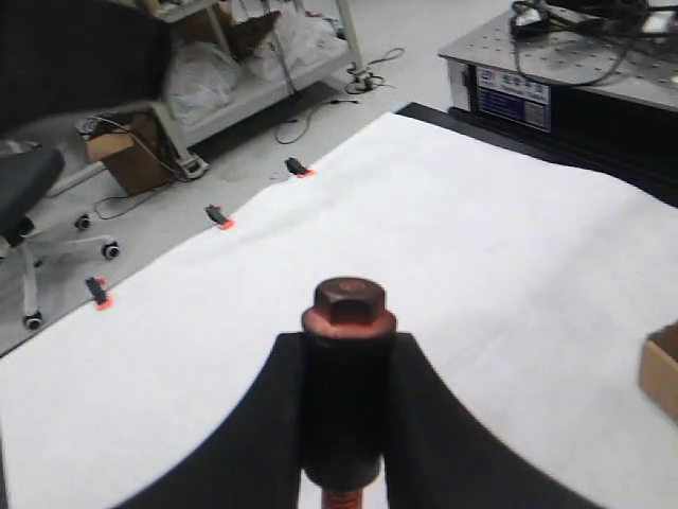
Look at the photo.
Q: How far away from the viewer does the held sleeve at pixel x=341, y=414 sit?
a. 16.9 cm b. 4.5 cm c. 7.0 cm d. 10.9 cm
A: d. 10.9 cm
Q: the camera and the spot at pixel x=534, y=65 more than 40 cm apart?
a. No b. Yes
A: b. Yes
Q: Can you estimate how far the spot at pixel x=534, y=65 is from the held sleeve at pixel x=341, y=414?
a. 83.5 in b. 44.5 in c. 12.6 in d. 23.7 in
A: d. 23.7 in
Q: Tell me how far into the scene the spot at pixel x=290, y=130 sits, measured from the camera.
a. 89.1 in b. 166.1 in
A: a. 89.1 in
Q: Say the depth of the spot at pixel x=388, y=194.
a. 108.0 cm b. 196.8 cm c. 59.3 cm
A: c. 59.3 cm
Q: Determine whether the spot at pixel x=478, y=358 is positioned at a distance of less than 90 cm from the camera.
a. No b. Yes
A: b. Yes
